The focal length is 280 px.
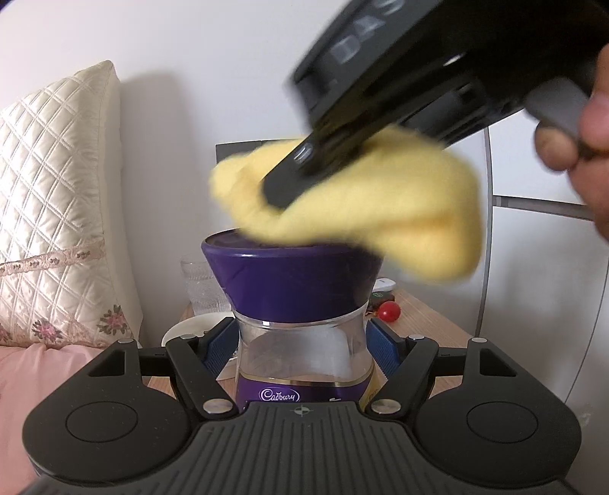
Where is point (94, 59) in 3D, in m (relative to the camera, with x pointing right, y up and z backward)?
(-0.446, 0.419, -0.377)

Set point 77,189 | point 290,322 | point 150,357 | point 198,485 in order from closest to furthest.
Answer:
point 198,485 → point 150,357 → point 290,322 → point 77,189

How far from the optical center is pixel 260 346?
125 mm

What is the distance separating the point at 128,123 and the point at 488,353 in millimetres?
609

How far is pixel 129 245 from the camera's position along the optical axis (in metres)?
0.485

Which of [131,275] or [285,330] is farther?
[131,275]

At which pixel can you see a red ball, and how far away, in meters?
[390, 311], 0.387 meters

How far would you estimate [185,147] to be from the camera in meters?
0.475

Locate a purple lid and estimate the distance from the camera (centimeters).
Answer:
(291, 278), 11.0 centimeters

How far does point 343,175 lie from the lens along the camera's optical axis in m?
0.099

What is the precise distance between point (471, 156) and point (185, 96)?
64.9 cm

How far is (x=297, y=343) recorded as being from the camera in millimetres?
120

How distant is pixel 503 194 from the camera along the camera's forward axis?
22.10 inches

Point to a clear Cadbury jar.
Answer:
[303, 358]

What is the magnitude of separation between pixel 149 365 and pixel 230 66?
0.555 meters

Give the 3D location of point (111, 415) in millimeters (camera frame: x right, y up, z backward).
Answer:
(-45, -38, -48)

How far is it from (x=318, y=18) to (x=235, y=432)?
68.0 centimetres

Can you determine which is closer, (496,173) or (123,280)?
(123,280)

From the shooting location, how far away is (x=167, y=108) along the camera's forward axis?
1.474 ft

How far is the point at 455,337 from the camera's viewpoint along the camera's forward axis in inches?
12.76
